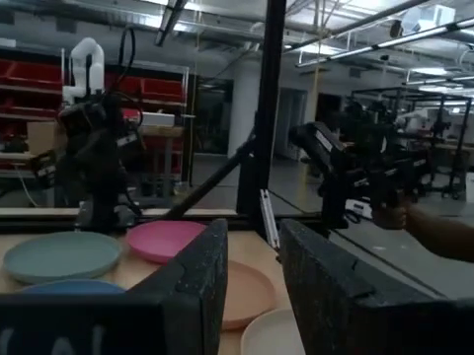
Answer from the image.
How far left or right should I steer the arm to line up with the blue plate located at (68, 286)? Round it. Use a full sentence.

To be in line with the blue plate located at (68, 286), the fingertips should slide 24 cm to the left.

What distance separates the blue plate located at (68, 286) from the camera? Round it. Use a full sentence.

In camera coordinates, the blue plate located at (68, 286) has a depth of 45 cm.

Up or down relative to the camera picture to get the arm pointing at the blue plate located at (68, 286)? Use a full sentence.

In my own camera frame, to point at the blue plate located at (68, 286) I have to go down.

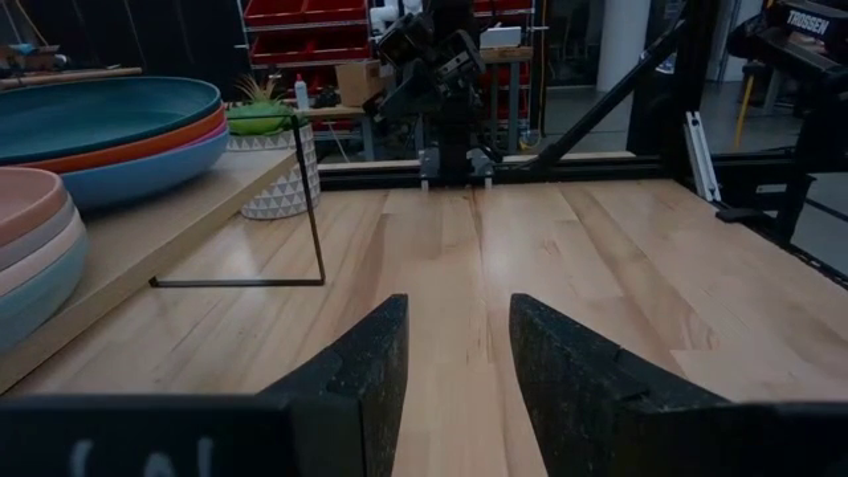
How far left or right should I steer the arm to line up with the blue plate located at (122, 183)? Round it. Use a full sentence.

To be in line with the blue plate located at (122, 183), the fingertips should slide 19 cm to the left.

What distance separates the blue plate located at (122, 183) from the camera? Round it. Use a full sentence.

In camera coordinates, the blue plate located at (122, 183) has a depth of 25 cm.

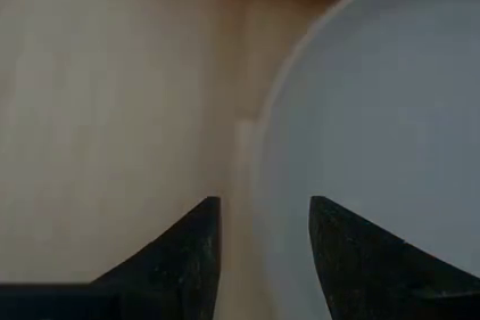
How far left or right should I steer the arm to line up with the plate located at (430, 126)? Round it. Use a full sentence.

To be in line with the plate located at (430, 126), the fingertips should slide 7 cm to the right.

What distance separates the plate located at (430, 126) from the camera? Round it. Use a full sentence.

In camera coordinates, the plate located at (430, 126) has a depth of 16 cm.

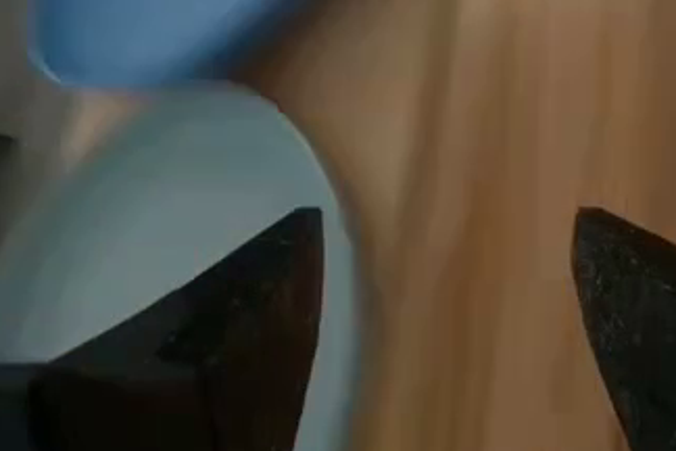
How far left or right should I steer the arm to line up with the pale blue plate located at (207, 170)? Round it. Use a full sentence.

To be in line with the pale blue plate located at (207, 170), the fingertips should slide 8 cm to the left.

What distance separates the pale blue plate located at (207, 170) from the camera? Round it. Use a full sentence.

In camera coordinates, the pale blue plate located at (207, 170) has a depth of 26 cm.

